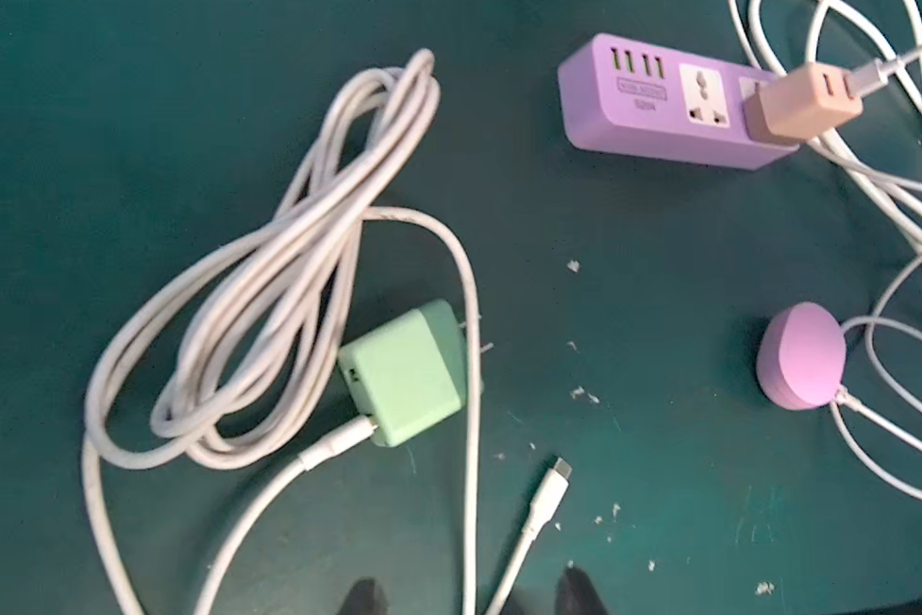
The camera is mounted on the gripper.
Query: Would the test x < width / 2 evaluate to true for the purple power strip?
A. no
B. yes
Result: A
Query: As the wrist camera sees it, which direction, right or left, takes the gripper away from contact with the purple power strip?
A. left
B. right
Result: A
